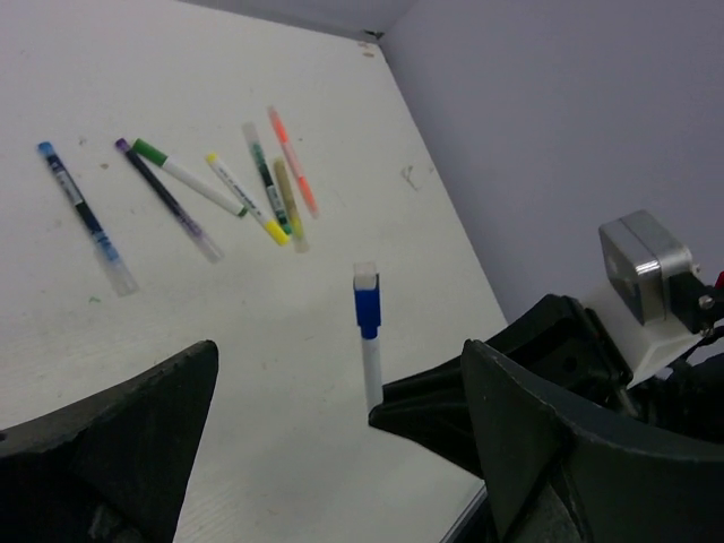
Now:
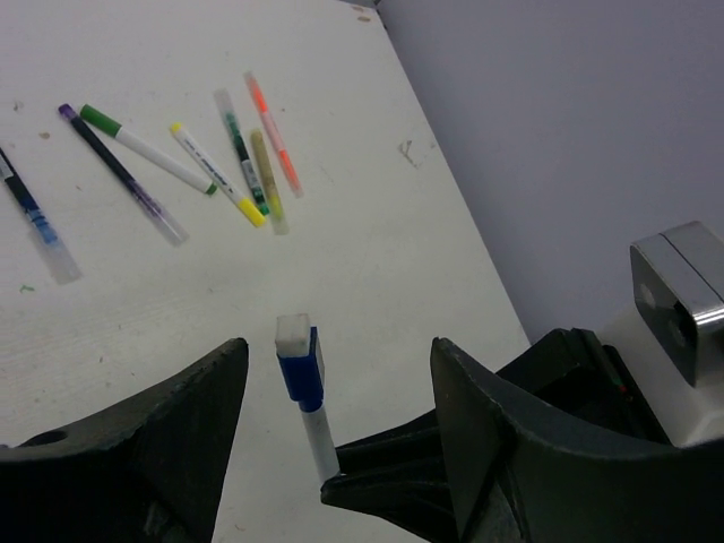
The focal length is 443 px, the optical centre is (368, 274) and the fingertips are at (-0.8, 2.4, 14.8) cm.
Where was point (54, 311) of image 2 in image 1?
[117, 320]
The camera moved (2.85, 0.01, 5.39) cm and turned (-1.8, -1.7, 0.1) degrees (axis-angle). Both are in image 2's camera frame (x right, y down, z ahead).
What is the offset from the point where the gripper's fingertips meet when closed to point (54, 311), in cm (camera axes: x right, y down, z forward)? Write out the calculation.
Same point in image 1: (117, 320)
Lens distortion: small
Without the rotation = (117, 320) rotated by (1.8, 1.7, -0.1) degrees = (135, 306)
Shift in x = 135 - 54 = 81 px
Pixels from centre = 135 - 368 = -233 px
Depth = (focal length * move right - pixels from centre * move ahead) / shift = (443 * 2.85 - (-233) * 5.39) / 81 = (1262.55 - (-1255.87)) / 81 = 2518.42 / 81 = 31.1 cm
Right of the camera ~ -22.4 cm
Down from the camera ~ 2.6 cm
From the fingertips = (right, down, depth) - fingertips = (-22.4, 2.6, 31.1) - (-0.8, 2.4, 14.8) = (-21.6, 0.2, 16.3) cm
Between the fingers? no
